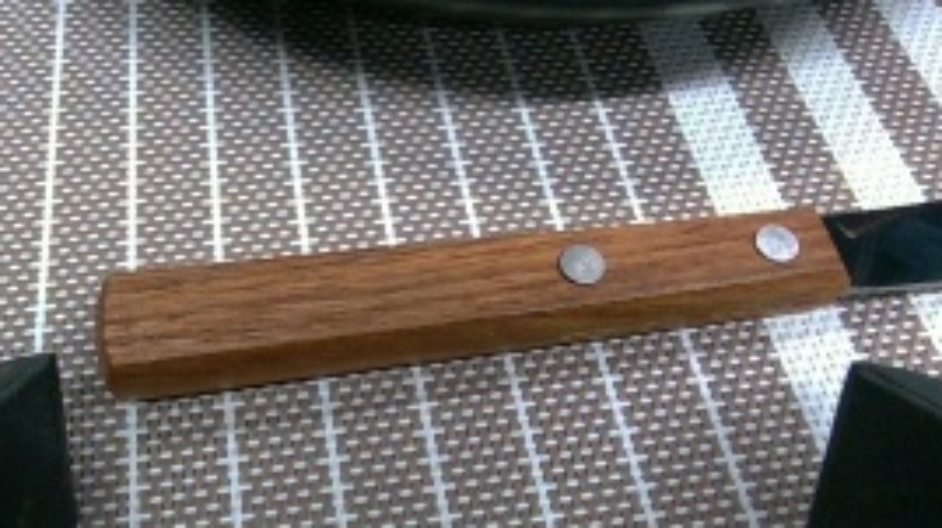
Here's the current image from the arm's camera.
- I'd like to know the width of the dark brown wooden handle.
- About 1.4 cm, judging by the image.
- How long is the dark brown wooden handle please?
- Maybe 9.6 cm.
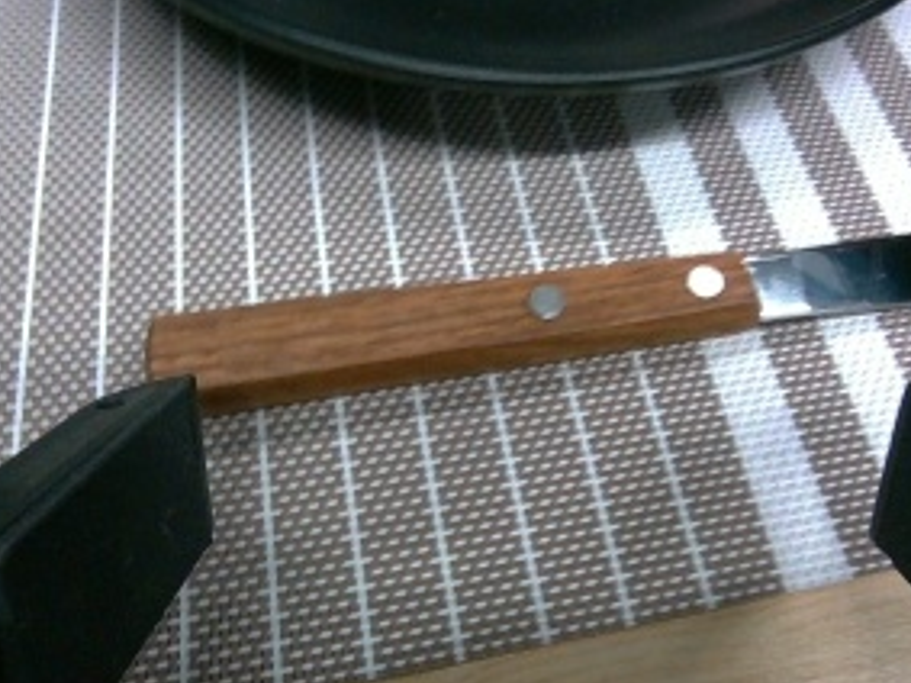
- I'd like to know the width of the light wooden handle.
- About 1.4 cm, judging by the image.
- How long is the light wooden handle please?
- Maybe 9.6 cm.
